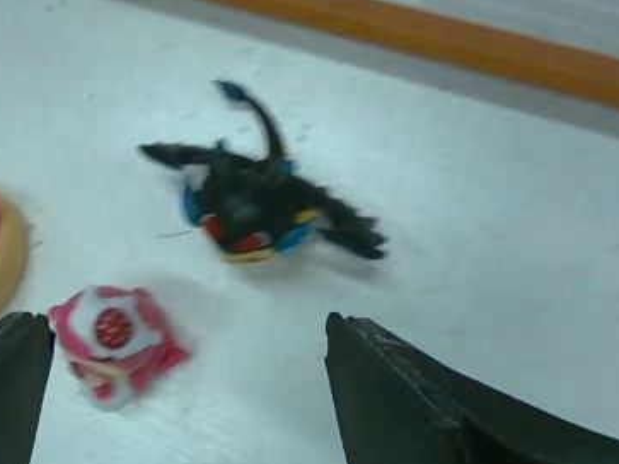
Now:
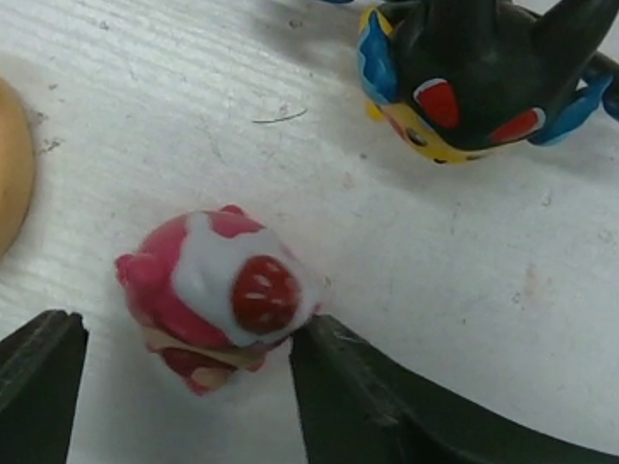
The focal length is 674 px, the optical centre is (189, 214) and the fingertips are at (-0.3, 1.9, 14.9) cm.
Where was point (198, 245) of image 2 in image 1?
[85, 300]
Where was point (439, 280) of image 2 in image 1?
[268, 342]
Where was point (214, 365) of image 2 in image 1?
[95, 373]
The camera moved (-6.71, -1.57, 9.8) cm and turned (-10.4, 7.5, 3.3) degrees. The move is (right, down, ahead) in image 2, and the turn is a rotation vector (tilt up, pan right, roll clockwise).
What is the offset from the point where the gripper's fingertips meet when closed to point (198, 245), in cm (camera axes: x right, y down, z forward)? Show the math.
Match in image 1: (85, 300)
Lens distortion: small
With the camera's turn undone = (85, 300) rotated by (10.4, -7.5, -3.3) degrees = (-5, 186)
Parallax in x = -5 − 198 = -203 px
Pixels from centre = -5 − 189 = -194 px
Depth = (focal length × move right − pixels from centre × move ahead) ÷ parallax = (674 × (-6.71) − (-194) × 9.8) ÷ (-203) = (-4522.54 − (-1901.2)) ÷ (-203) = -2621.34 ÷ (-203) = 12.9 cm
Right of the camera = (x − centre x) × depth ÷ focal length = (198 − 189) × 12.9 ÷ 674 = 0.2 cm
Down from the camera = (y − centre y) × depth ÷ focal length = (245 − 214) × 12.9 ÷ 674 = 0.6 cm
Offset = (right, down, depth) − fingertips = (0.2, 0.6, 12.9) − (-0.3, 1.9, 14.9) = (0.5, -1.3, -2.0) cm
Between the fingers? no
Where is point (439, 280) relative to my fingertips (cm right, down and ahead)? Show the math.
Match in image 1: (268, 342)
Lens distortion: small
With the camera's turn undone = (268, 342) rotated by (10.4, -7.5, -3.3) degrees = (182, 215)
Parallax in x = 182 − 439 = -257 px
Pixels from centre = 182 − 189 = -7 px
Depth = (focal length × move right − pixels from centre × move ahead) ÷ parallax = (674 × (-6.71) − (-7) × 9.8) ÷ (-257) = (-4522.54 − (-68.6)) ÷ (-257) = -4453.94 ÷ (-257) = 17.3 cm
Right of the camera = (x − centre x) × depth ÷ focal length = (439 − 189) × 17.3 ÷ 674 = 6.4 cm
Down from the camera = (y − centre y) × depth ÷ focal length = (280 − 214) × 17.3 ÷ 674 = 1.7 cm
Offset = (right, down, depth) − fingertips = (6.4, 1.7, 17.3) − (-0.3, 1.9, 14.9) = (6.7, -0.2, 2.4) cm
Between the fingers? no
